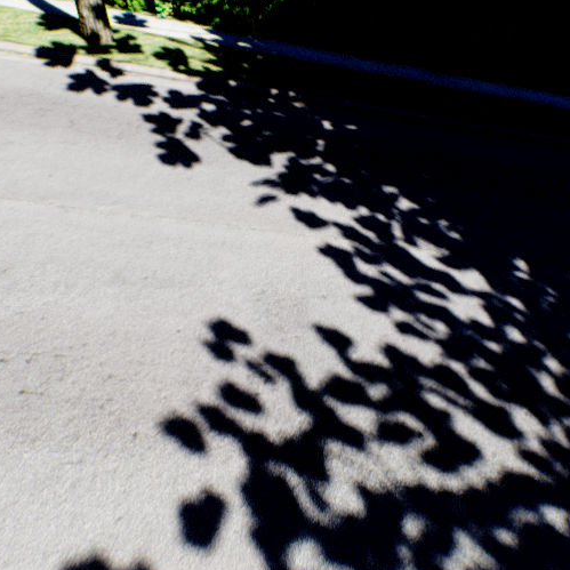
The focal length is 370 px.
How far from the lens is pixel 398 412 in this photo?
13.4 feet

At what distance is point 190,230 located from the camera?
524 cm

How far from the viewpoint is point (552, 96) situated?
10.7 m

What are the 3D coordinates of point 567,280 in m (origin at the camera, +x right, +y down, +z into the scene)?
(4.59, -0.09, 5.81)

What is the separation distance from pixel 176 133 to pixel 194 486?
5715mm

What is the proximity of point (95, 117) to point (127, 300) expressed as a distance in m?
4.19

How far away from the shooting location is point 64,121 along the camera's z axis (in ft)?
20.7

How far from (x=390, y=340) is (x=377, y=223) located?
85.8 inches

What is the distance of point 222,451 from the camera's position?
3660mm

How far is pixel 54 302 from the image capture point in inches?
169

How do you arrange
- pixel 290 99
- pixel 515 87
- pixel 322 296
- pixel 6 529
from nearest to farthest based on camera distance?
pixel 6 529, pixel 322 296, pixel 290 99, pixel 515 87

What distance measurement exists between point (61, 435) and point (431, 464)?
3.56 m

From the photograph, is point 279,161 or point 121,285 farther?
point 279,161

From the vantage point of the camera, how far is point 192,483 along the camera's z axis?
137 inches

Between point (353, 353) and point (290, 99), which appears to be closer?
point (353, 353)

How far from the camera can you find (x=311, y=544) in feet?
10.9

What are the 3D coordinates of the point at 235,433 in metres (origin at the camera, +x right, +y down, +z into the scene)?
(-0.48, 1.44, 3.77)

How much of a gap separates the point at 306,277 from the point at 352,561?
3.02 m

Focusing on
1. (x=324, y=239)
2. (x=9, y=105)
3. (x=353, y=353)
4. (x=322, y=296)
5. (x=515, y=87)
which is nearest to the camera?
(x=353, y=353)

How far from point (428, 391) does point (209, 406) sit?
8.10 feet

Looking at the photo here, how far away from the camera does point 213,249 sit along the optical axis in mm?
5089

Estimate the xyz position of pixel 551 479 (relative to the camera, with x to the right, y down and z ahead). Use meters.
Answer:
(2.78, 2.00, 3.92)
